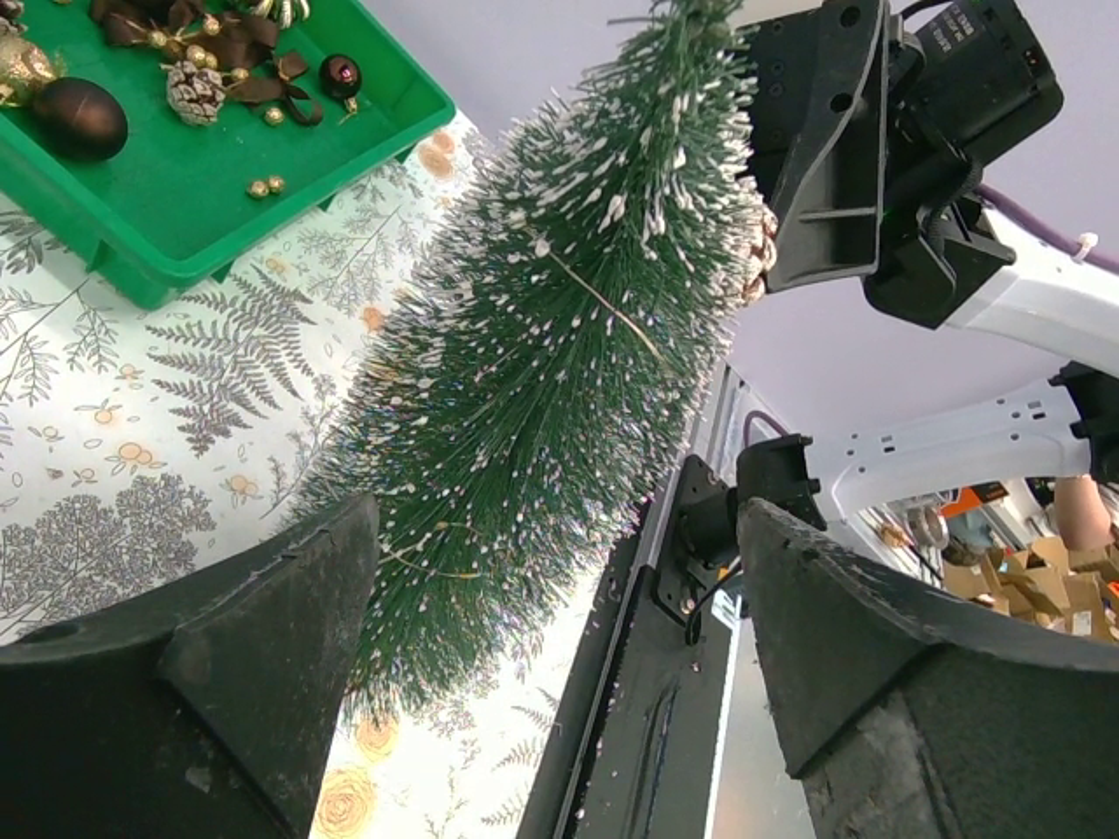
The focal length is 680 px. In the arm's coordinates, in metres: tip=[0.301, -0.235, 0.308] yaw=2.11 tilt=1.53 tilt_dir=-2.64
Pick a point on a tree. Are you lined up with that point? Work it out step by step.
Tree: at (527, 397)
Spot straight below the gripper: (177, 743)
Gap right in the picture ≈ -0.013 m (as if seen from straight overhead; perspective puts the point's pixel right of the landing spot)
Gap up in the picture ≈ 0.024 m
Picture right, in the arm's axes = (cos(yaw), sin(yaw)) = (cos(2.11), sin(2.11)) = (-0.513, 0.858)
Picture up, in the arm's axes = (-sin(yaw), cos(yaw)) = (-0.858, -0.513)
Move = gap right × picture right + gap up × picture up = -0.013 × (-0.513, 0.858) + 0.024 × (-0.858, -0.513) = (-0.014, -0.023) m
Goal = tip + move = (0.301, -0.235) + (-0.014, -0.023) = (0.287, -0.258) m
Length of the move = √((-0.014)² + (-0.023)²) = 0.027 m
Lined up (within 0.02 m)? 0.027 ≥ 0.02, so no
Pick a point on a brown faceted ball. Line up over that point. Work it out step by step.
Brown faceted ball: at (83, 121)
Spot straight below the gripper: (177, 743)
Gap right in the picture ≈ -0.173 m
Gap up in the picture ≈ 0.316 m
Picture right, in the arm's axes = (cos(yaw), sin(yaw)) = (cos(2.11), sin(2.11)) = (-0.513, 0.858)
Picture up, in the arm's axes = (-sin(yaw), cos(yaw)) = (-0.858, -0.513)
Move = gap right × picture right + gap up × picture up = -0.173 × (-0.513, 0.858) + 0.316 × (-0.858, -0.513) = (-0.182, -0.311) m
Goal = tip + move = (0.301, -0.235) + (-0.182, -0.311) = (0.119, -0.546) m
Length of the move = √((-0.182)² + (-0.311)²) = 0.360 m
Lined up to begin with (within 0.02 m)? 0.360 ≥ 0.02, so no
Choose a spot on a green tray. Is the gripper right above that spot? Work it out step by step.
Green tray: at (161, 217)
Spot straight below the gripper: (177, 743)
Gap right in the picture ≈ -0.117 m
Gap up in the picture ≈ 0.308 m
Picture right, in the arm's axes = (cos(yaw), sin(yaw)) = (cos(2.11), sin(2.11)) = (-0.513, 0.858)
Picture up, in the arm's axes = (-sin(yaw), cos(yaw)) = (-0.858, -0.513)
Move = gap right × picture right + gap up × picture up = -0.117 × (-0.513, 0.858) + 0.308 × (-0.858, -0.513) = (-0.204, -0.258) m
Goal = tip + move = (0.301, -0.235) + (-0.204, -0.258) = (0.097, -0.493) m
Length of the move = √((-0.204)² + (-0.258)²) = 0.329 m
Lined up (within 0.02 m)? 0.329 ≥ 0.02, so no
